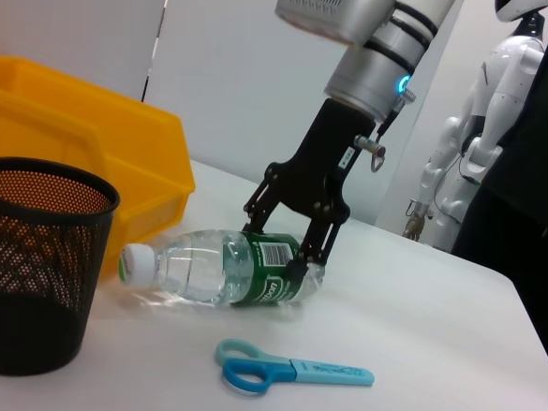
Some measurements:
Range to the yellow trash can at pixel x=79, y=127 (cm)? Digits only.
40.9
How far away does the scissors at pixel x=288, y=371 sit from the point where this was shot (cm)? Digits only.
40.0
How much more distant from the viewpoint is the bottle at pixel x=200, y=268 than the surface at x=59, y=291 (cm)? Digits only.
11.4
